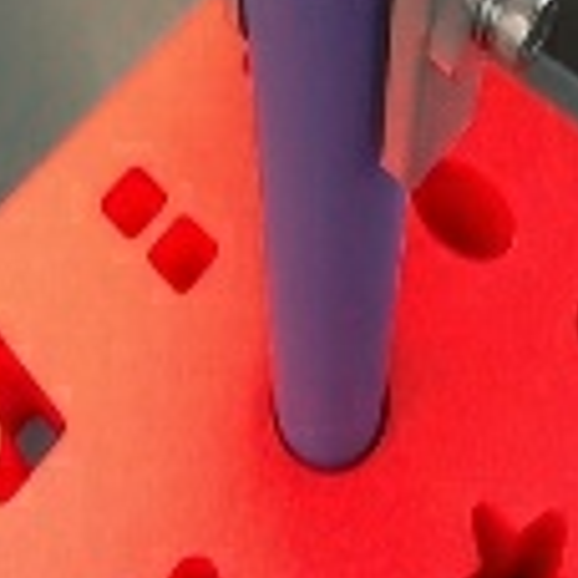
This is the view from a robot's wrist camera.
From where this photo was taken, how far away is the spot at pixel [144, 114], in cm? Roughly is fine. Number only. 28
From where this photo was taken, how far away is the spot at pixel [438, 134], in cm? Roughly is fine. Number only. 13
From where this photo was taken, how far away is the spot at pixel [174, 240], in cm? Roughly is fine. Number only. 27
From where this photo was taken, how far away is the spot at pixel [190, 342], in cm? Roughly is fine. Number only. 25
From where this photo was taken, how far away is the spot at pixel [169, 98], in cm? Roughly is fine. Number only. 29
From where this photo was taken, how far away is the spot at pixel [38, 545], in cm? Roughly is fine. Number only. 22
